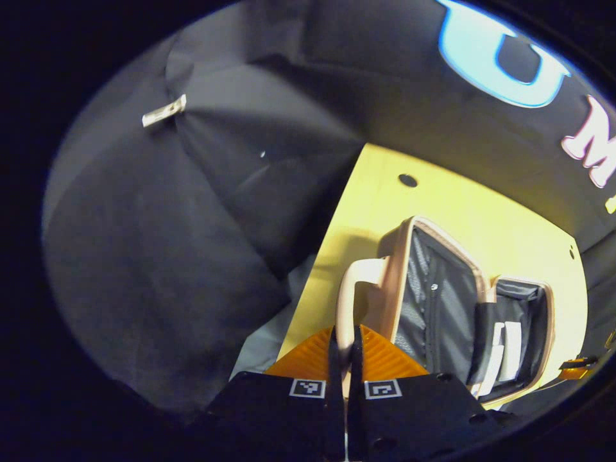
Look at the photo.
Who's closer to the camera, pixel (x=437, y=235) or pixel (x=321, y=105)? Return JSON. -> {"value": "pixel (x=437, y=235)"}
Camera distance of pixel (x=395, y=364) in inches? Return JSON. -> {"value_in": 3.0}
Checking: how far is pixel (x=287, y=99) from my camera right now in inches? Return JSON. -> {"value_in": 15.2}
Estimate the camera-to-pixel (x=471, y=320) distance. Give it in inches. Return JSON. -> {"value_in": 8.6}
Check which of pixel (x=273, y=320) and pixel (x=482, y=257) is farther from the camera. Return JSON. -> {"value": "pixel (x=273, y=320)"}
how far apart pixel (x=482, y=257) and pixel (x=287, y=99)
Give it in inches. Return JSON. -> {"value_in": 23.4}
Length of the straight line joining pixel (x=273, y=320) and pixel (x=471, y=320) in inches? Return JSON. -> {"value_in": 34.1}
